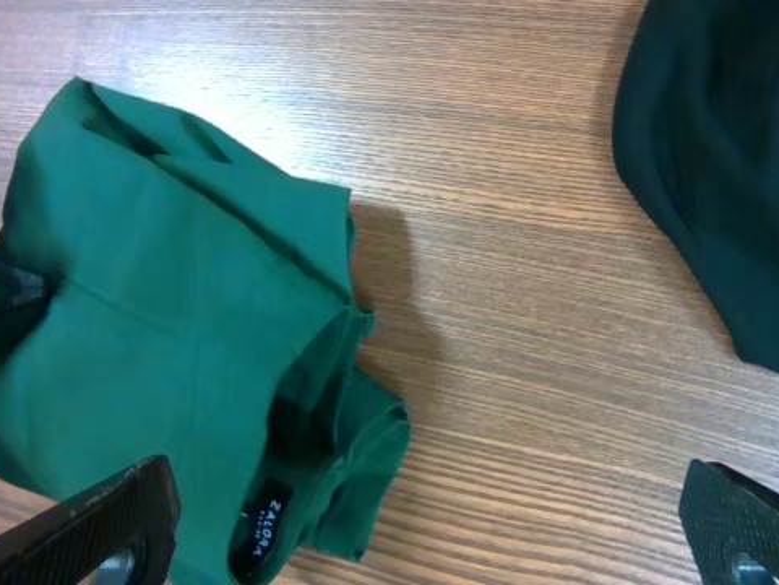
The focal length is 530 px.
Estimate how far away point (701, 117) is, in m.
0.233
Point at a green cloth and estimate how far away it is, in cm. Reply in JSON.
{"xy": [142, 218], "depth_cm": 25.7}
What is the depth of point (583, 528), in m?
0.269
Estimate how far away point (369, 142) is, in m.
0.303
